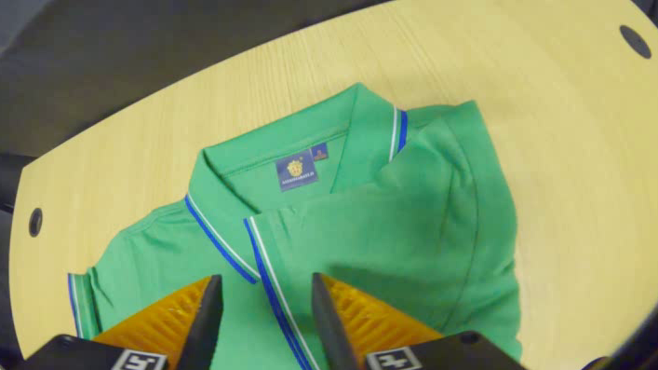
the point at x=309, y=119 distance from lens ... 8.5 inches
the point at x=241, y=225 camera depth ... 7.7 inches
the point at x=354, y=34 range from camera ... 9.7 inches
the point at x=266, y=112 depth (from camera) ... 9.4 inches
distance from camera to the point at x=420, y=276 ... 6.2 inches
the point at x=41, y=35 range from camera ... 5.9 inches
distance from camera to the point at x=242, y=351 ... 6.7 inches
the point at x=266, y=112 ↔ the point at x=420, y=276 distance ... 7.2 inches
